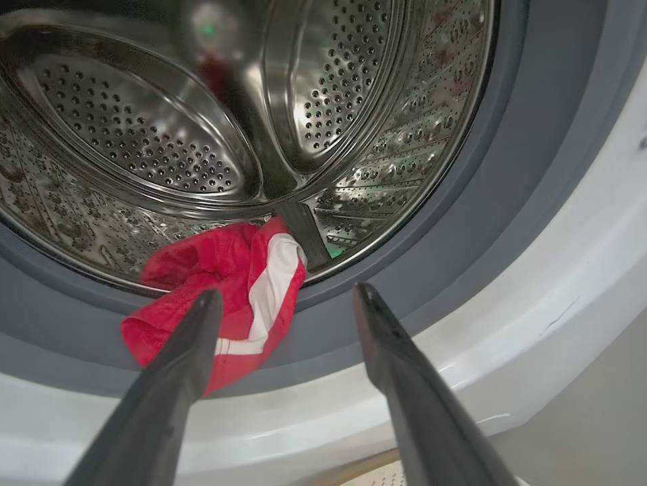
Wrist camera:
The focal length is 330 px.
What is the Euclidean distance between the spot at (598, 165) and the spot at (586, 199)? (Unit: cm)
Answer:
2.3 centimeters
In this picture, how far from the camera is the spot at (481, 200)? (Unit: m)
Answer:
0.189 meters
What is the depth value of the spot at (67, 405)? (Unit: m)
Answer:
0.164 meters
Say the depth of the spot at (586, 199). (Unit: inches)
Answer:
7.1 inches
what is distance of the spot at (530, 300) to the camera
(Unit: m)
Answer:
0.234 meters
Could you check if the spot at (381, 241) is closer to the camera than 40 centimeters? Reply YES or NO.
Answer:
YES
